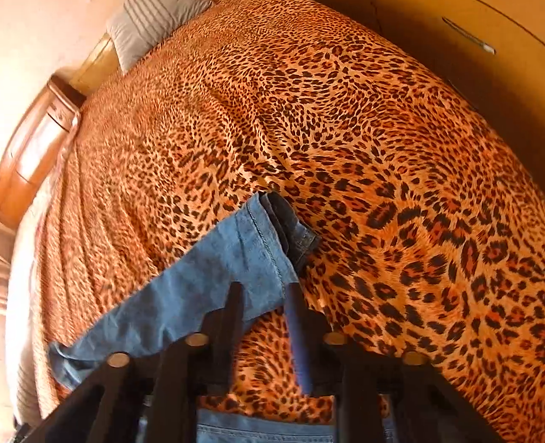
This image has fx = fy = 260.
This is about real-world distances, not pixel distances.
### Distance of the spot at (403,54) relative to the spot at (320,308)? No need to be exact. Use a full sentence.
A string stretched from the spot at (320,308) to the spot at (403,54) would measure 36 cm.

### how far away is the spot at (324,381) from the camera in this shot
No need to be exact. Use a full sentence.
Judging by eye, the spot at (324,381) is 7 cm from the camera.

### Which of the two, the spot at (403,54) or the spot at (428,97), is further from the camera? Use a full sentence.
Between the spot at (403,54) and the spot at (428,97), the more distant from the lens is the spot at (403,54).

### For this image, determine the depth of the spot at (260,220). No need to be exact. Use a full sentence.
From where the picture was taken, the spot at (260,220) is about 25 cm away.

